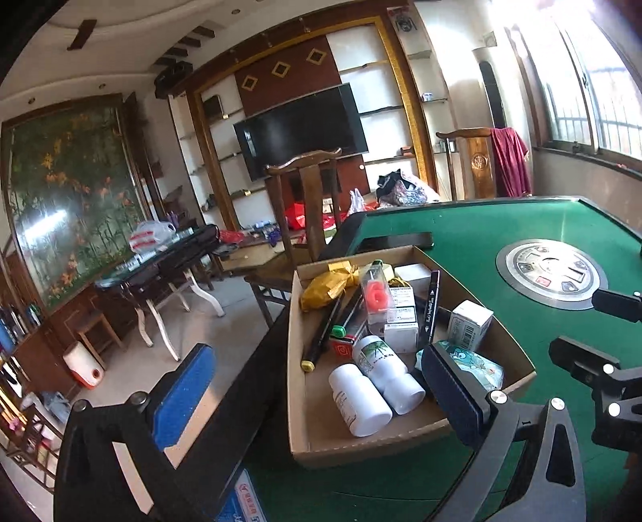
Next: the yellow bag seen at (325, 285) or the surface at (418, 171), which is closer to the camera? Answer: The yellow bag seen at (325, 285) is closer to the camera.
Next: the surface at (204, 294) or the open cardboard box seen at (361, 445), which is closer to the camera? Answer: The open cardboard box seen at (361, 445) is closer to the camera.
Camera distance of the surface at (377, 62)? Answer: That's 159.5 cm.
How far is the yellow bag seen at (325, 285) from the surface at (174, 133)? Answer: 328.9 cm or so.
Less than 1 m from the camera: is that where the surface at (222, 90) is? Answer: no
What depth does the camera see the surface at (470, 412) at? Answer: Its depth is about 6.0 cm.
